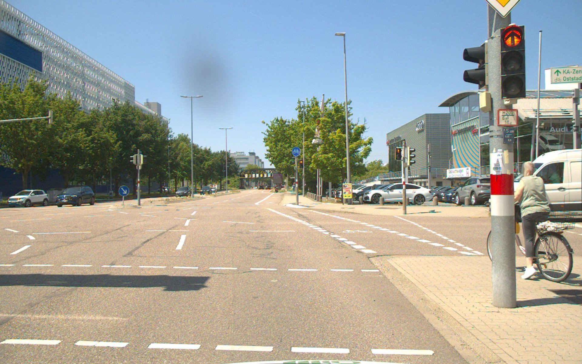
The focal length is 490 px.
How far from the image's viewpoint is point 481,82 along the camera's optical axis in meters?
6.32

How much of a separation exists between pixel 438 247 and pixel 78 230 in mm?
10634

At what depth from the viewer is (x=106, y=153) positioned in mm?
70932

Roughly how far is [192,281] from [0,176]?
80126 mm

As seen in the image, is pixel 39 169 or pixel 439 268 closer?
pixel 439 268

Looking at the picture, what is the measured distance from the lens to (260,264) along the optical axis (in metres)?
8.87

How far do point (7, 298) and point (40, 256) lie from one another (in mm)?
3878

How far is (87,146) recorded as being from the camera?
2575 inches

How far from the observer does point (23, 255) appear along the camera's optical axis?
389 inches

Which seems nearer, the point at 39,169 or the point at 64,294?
the point at 64,294

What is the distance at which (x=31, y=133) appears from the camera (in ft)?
170

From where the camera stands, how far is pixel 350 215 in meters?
21.6

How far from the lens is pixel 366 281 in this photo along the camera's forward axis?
7.47 meters

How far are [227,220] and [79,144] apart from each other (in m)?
46.0

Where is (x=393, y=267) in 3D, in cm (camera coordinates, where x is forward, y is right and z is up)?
(872, 174, -150)

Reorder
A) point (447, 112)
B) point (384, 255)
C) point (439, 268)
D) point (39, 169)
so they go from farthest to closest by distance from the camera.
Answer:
point (447, 112), point (39, 169), point (384, 255), point (439, 268)

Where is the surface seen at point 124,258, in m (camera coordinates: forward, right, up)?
(9.44, -3.31, -1.45)

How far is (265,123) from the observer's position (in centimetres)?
6699

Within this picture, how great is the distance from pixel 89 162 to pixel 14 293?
7060cm

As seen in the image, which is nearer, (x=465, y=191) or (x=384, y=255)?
(x=384, y=255)

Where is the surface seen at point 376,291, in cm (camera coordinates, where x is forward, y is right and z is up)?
(691, 115, -151)

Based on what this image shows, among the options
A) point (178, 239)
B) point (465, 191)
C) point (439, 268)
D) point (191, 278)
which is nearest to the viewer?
point (191, 278)

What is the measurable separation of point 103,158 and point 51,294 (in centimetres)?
6522
